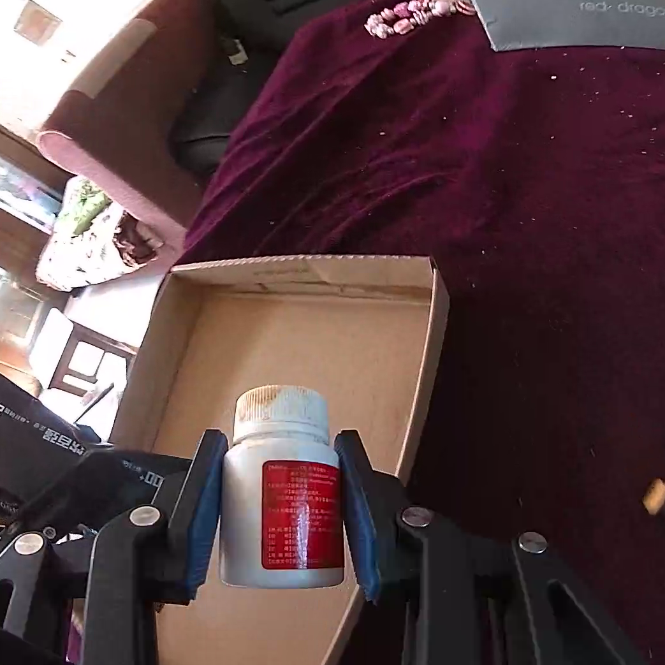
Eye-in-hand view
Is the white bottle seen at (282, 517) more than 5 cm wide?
No.

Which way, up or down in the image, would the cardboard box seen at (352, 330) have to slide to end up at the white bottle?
Down.

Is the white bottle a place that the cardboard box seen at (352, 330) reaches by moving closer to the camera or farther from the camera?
Closer.

